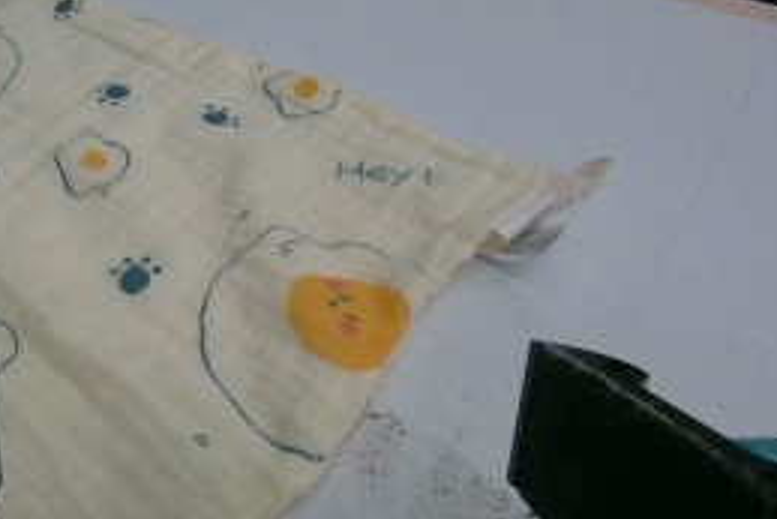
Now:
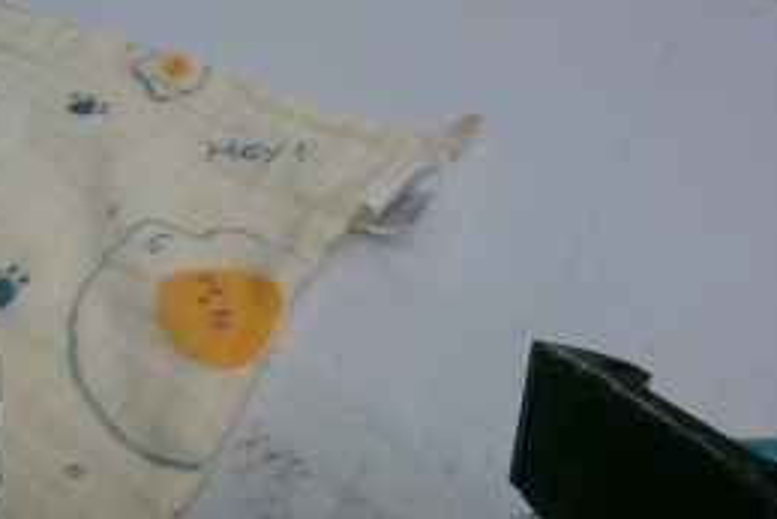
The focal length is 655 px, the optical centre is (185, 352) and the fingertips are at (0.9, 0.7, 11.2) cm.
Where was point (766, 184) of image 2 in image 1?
out of view
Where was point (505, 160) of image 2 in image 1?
[631, 203]
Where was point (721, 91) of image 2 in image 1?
out of view
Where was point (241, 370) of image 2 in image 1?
[368, 374]
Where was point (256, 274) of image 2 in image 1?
[384, 286]
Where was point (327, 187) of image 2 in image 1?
[456, 213]
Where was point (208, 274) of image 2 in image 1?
[337, 281]
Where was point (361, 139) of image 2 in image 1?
[489, 171]
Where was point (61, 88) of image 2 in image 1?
[195, 99]
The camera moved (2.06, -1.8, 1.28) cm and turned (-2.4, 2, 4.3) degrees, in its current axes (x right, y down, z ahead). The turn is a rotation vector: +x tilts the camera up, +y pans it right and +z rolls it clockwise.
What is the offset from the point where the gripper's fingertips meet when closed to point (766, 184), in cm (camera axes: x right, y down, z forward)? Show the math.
In image 1: out of view, so can't triangulate
Depth: about 19.8 cm
Right of the camera: about 17.8 cm
Down from the camera: about -5.2 cm
From the fingertips = (right, down, depth) - fingertips = (17.8, -5.2, 19.8) - (0.9, 0.7, 11.2) = (16.9, -5.9, 8.6) cm
Between the fingers? no
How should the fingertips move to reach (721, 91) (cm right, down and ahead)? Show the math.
In image 1: out of view, so can't triangulate
Depth: about 22.5 cm
Right of the camera: about 18.6 cm
Down from the camera: about -9.1 cm
From the fingertips = (right, down, depth) - fingertips = (18.6, -9.1, 22.5) - (0.9, 0.7, 11.2) = (17.7, -9.8, 11.3) cm
Between the fingers? no
